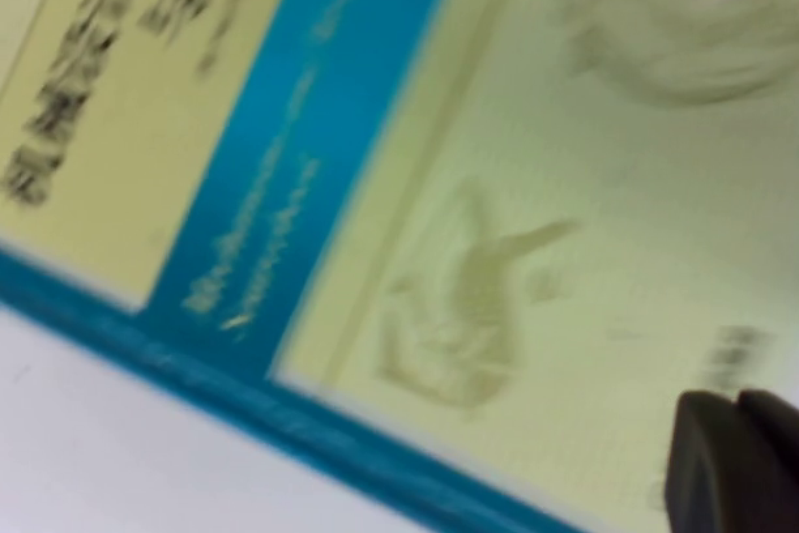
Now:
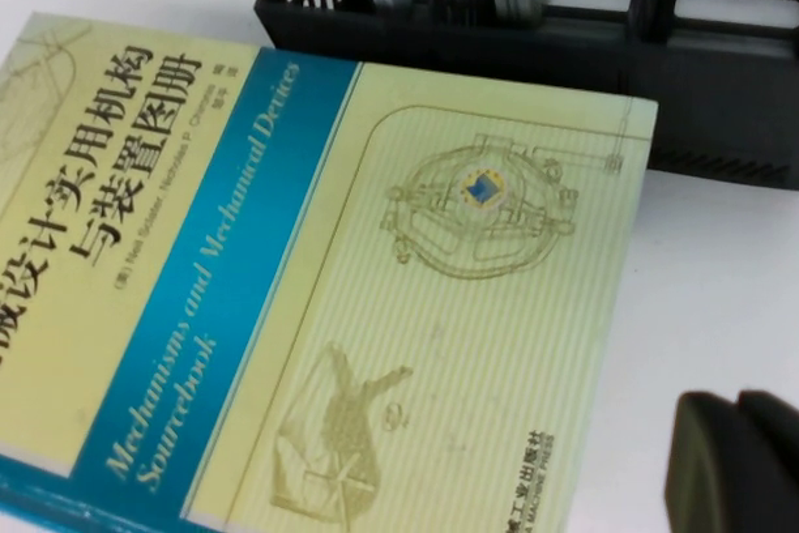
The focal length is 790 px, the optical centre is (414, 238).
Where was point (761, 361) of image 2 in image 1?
out of view
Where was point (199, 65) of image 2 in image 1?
out of view
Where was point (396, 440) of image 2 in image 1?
[549, 316]
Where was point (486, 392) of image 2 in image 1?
[684, 268]
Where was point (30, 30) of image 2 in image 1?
out of view
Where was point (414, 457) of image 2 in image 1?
[573, 343]
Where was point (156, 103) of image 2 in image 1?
out of view
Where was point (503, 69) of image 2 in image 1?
out of view
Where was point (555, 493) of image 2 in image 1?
hidden
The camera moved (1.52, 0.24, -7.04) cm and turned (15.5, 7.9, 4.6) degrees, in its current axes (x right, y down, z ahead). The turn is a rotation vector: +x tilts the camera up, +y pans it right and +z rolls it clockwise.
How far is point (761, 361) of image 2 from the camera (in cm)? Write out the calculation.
Match in image 1: out of view, so can't triangulate
Estimated depth ≈ 33.6 cm
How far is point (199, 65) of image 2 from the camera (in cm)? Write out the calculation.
Match in image 1: out of view, so can't triangulate
Estimated depth ≈ 31.4 cm
